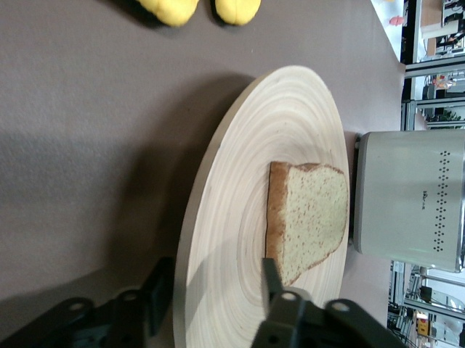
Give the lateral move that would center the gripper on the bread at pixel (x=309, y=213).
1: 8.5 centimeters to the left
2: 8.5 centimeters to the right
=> 2: 8.5 centimeters to the right
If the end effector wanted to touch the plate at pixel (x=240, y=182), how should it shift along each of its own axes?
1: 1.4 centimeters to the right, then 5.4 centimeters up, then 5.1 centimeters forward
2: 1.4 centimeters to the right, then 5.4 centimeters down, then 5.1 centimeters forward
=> 1: 1.4 centimeters to the right, then 5.4 centimeters up, then 5.1 centimeters forward
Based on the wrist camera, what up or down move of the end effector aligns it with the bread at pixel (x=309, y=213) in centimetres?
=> 1.5 centimeters up
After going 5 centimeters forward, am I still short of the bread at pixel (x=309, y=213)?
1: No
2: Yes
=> 2: Yes
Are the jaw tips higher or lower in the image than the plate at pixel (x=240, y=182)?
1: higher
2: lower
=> 2: lower
